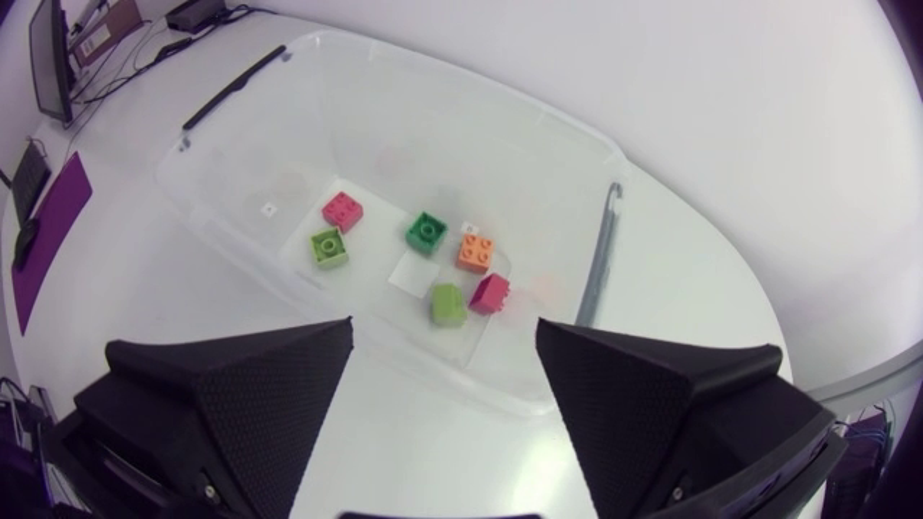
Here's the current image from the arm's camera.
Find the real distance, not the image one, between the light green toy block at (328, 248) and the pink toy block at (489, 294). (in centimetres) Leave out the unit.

16

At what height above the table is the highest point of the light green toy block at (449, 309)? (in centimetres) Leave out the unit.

3

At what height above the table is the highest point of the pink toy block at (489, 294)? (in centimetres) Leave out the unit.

4

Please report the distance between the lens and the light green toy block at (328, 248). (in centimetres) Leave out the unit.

31

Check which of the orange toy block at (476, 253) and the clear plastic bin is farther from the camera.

orange toy block

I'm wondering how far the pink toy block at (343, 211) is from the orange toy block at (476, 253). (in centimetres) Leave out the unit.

14

